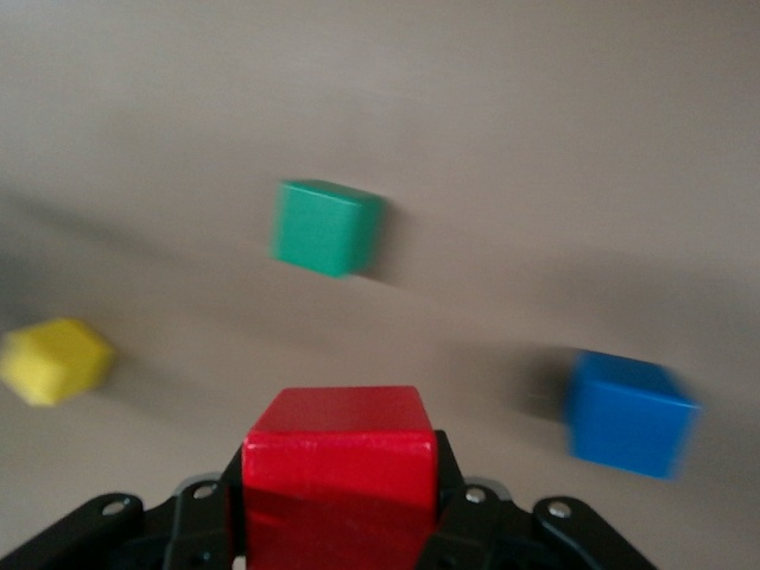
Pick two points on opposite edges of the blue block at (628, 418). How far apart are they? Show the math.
Real size ≈ 6.2 cm
Edge pixels: (617, 466), (643, 363)
Size in pixels = √((643 - 617)² + (466 - 363)²) = 106 px
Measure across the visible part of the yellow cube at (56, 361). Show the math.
Real size ≈ 6.6 cm
Edge pixels: (45, 323), (67, 397)
Size in pixels = √((67 - 45)² + (397 - 323)²) = 77 px
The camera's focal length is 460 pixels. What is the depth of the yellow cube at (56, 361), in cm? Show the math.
Depth = focal length × real size / size in pixels = 460 × 6.6 / 77 = 39.4 cm
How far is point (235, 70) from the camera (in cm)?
30.9
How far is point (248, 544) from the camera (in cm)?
11.8
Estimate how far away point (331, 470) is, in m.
0.12
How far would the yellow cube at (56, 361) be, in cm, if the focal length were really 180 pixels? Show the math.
Depth = focal length × real size / size in pixels = 180 × 6.6 / 77 = 15.4 cm
